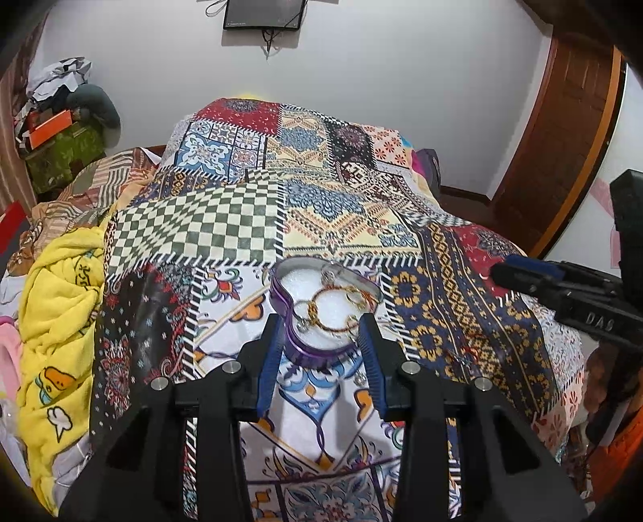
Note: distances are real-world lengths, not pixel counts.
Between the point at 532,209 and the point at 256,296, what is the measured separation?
6.817ft

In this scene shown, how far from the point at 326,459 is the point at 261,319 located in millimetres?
131

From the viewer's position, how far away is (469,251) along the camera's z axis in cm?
33.2

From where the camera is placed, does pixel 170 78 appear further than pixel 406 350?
Yes

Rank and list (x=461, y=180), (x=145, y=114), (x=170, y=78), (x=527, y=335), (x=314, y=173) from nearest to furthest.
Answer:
(x=527, y=335)
(x=314, y=173)
(x=170, y=78)
(x=145, y=114)
(x=461, y=180)

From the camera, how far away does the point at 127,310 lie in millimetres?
194

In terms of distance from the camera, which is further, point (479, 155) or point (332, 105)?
point (479, 155)

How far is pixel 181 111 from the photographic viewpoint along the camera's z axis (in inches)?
42.71

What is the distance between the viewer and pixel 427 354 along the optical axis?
0.22m

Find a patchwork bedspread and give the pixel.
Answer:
(225, 224)

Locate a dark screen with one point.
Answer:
(263, 14)

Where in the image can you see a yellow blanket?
[60,321]

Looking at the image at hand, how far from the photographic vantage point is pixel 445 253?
31.3 centimetres

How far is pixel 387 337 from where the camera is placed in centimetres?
22.2

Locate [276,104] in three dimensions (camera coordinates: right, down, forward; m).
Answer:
(-0.150, -0.502, 0.677)

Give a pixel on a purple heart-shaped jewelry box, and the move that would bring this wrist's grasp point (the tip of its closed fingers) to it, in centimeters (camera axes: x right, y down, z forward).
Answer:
[299, 351], offset (-1.7, 3.5, 4.5)

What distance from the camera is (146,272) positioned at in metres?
0.21

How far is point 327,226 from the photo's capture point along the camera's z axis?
28.9cm

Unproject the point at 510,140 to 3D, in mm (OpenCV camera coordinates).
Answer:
(1642, -1035, 1502)

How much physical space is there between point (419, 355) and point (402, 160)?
0.68m

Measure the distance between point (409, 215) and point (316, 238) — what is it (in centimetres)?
18.5
